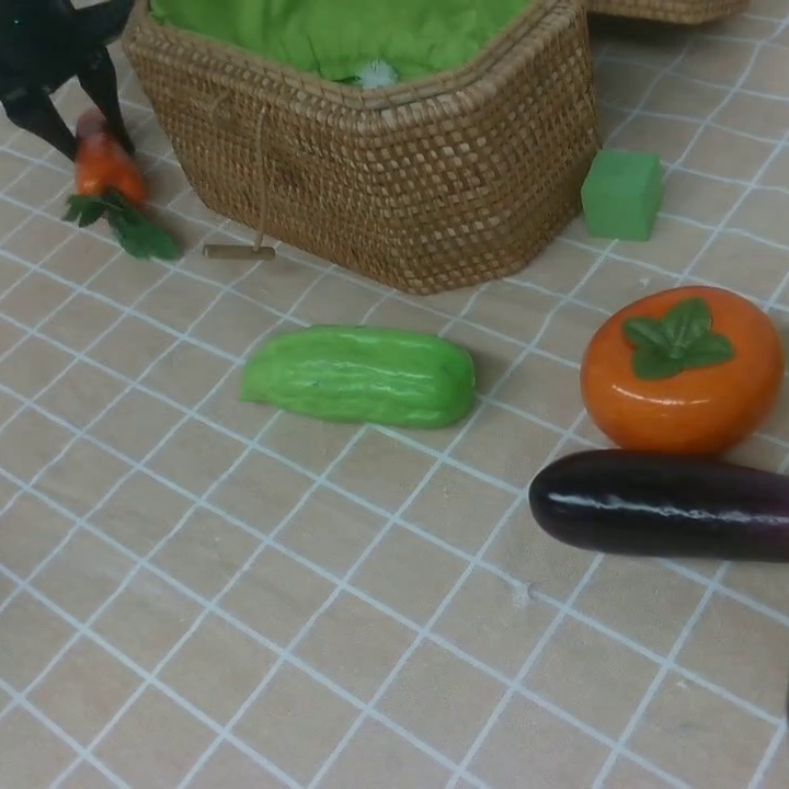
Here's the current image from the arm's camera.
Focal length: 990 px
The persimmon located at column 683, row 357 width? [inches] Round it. In reality, the persimmon located at column 683, row 357 is 3 inches wide.
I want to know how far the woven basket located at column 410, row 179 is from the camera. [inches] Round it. The woven basket located at column 410, row 179 has a depth from the camera of 19 inches.
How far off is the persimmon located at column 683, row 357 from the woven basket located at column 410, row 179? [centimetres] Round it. The woven basket located at column 410, row 179 and the persimmon located at column 683, row 357 are 16 centimetres apart.
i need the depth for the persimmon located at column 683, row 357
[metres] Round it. The persimmon located at column 683, row 357 appears at a camera distance of 0.42 metres.
